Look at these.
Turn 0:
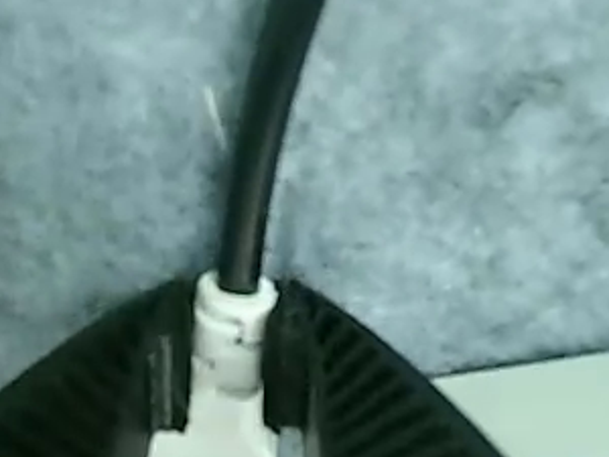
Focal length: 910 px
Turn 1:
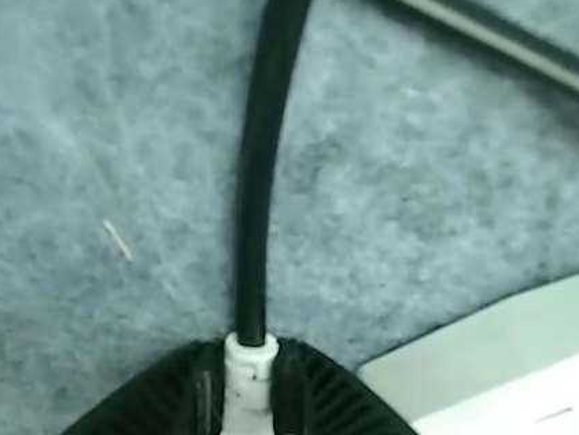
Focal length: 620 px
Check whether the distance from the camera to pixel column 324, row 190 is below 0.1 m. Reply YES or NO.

YES

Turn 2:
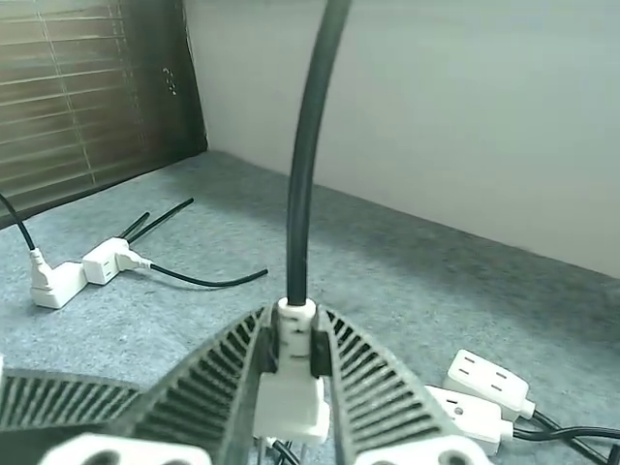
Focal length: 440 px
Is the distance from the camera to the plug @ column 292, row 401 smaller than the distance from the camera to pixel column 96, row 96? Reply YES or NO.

YES

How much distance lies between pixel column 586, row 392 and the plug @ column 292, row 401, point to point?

0.270 m

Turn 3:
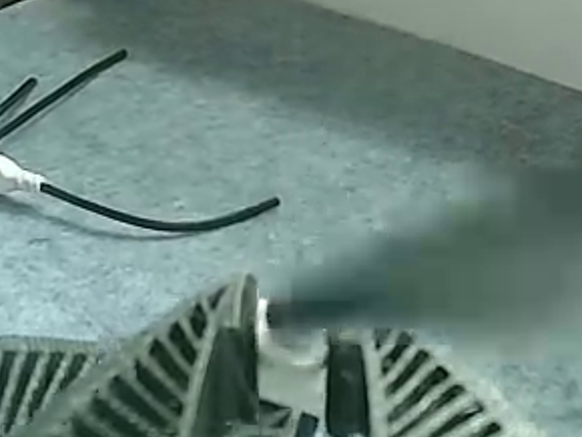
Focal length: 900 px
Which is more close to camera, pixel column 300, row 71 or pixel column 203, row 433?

pixel column 203, row 433

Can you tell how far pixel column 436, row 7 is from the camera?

0.555 m

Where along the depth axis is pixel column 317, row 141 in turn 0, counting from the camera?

0.111 m

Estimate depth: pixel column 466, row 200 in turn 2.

0.472 m

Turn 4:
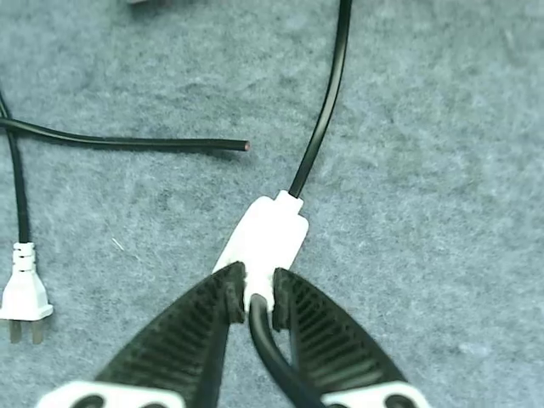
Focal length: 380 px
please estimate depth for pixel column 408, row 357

0.188 m

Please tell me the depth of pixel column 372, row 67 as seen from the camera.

0.169 m

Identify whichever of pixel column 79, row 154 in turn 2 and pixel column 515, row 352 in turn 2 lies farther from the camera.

pixel column 79, row 154 in turn 2

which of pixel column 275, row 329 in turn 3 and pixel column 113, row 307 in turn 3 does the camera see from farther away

pixel column 113, row 307 in turn 3

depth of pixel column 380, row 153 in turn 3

0.469 m

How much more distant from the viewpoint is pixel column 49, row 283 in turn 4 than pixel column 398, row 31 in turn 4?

0.036 m

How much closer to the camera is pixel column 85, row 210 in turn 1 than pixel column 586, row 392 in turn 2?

0.224 m

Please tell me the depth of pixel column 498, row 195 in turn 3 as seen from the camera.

0.430 m

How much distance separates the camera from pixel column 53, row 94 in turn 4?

0.187 m

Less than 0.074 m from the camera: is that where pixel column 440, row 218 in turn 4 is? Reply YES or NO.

NO

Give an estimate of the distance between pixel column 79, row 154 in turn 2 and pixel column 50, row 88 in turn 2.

0.095 m

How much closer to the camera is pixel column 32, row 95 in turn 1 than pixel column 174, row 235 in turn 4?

0.123 m

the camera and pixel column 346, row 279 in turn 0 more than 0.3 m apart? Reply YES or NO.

NO

